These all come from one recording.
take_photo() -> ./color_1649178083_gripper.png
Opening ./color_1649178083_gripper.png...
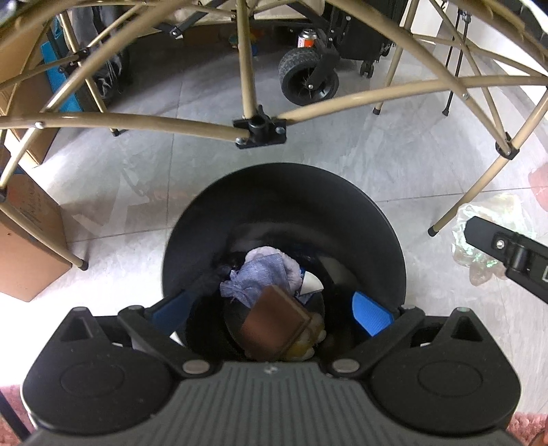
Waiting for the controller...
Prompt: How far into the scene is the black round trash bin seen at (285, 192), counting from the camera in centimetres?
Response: Roughly 29.8 centimeters.

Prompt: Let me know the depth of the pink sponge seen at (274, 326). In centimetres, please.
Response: Roughly 34.0 centimeters.

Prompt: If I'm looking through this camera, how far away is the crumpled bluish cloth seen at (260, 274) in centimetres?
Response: Roughly 38.5 centimeters.

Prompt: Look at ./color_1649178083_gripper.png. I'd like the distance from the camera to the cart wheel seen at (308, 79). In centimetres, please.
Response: Roughly 61.4 centimeters.

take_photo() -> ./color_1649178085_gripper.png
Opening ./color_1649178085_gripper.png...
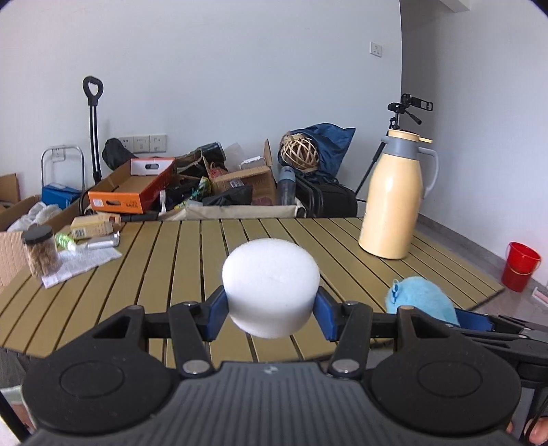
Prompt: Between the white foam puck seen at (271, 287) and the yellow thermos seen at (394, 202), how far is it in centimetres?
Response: Roughly 52.3 centimeters.

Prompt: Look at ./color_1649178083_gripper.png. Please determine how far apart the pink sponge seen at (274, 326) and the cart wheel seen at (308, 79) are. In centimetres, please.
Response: Roughly 61.9 centimeters.

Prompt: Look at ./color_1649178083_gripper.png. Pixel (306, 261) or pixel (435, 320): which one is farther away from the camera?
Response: Pixel (306, 261).

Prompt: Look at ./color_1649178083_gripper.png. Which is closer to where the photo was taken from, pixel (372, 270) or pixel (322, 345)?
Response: Pixel (372, 270).

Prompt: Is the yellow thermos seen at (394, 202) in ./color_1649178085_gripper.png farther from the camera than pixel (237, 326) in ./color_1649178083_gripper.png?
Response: Yes.

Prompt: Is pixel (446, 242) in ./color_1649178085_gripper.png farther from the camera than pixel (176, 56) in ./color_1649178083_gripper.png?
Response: Yes.

